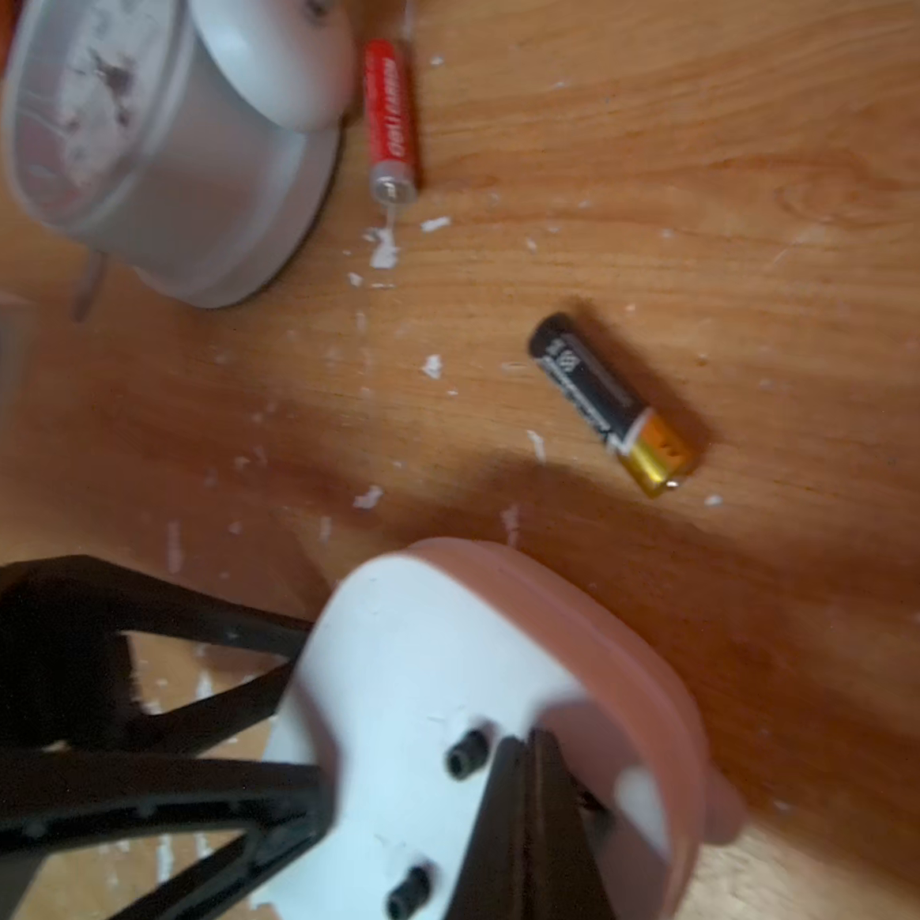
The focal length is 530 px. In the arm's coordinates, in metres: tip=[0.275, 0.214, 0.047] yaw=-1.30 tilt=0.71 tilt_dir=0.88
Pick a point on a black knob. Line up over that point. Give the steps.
Black knob: pixel (468, 752)
Going straight down, the gripper lands at: (605, 698)
Offset right in the image ≈ -0.012 m
Offset up in the image ≈ 0.001 m
Image right, in the arm's axes = (cos(yaw), sin(yaw)) = (cos(-1.30), sin(-1.30)) = (0.267, -0.964)
Image up, in the arm's axes = (-sin(yaw), cos(yaw)) = (0.964, 0.267)
Move = offset right × image right + offset up × image up = -0.012 × (0.267, -0.964) + 0.001 × (0.964, 0.267) = (-0.002, 0.012) m
Target = tip + move = (0.275, 0.214) + (-0.002, 0.012) = (0.273, 0.226) m
Length of the move = √((-0.002)² + 0.012²) = 0.012 m
Lined up already (within 0.02 m)? 0.012 < 0.02, so yes
